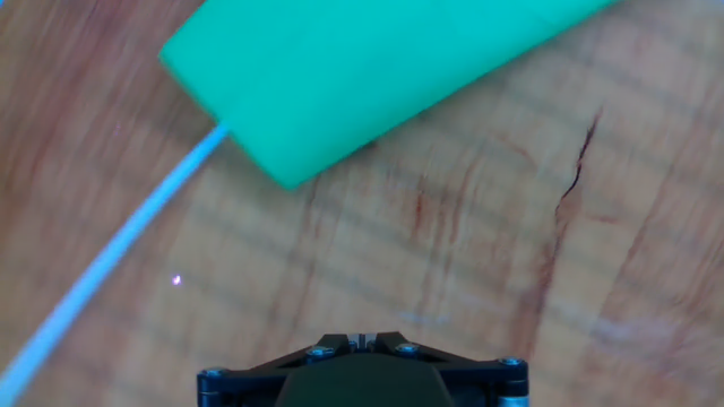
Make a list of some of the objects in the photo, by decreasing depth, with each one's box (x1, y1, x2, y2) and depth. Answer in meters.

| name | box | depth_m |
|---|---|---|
| blue stick | [0, 125, 227, 407] | 0.334 |
| green rectangular block | [161, 0, 614, 189] | 0.311 |

